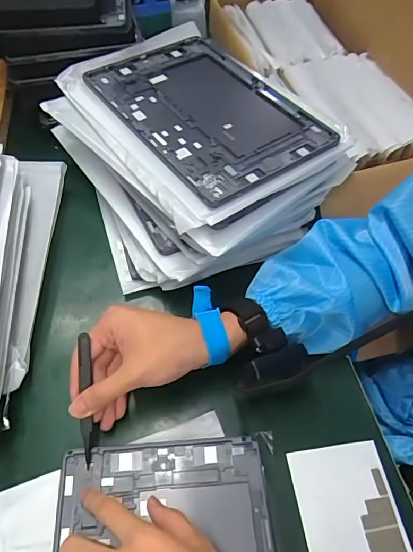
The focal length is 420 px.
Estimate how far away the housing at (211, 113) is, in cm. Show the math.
Edge pixels: (83, 76), (339, 139)
Real size across the line of sight ≈ 28.8 cm
Size in pixels = √((339 − 83)² + (139 − 76)²) = 264 px
Distance = focal length × real size / size in pixels = 420 × 28.8 / 264 = 45.8 cm
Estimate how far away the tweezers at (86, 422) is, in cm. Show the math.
Edge pixels: (84, 332), (89, 468)
Real size across the line of sight ≈ 11.4 cm
Size in pixels = √((89 − 84)² + (468 − 332)²) = 136 px
Distance = focal length × real size / size in pixels = 420 × 11.4 / 136 = 35.2 cm
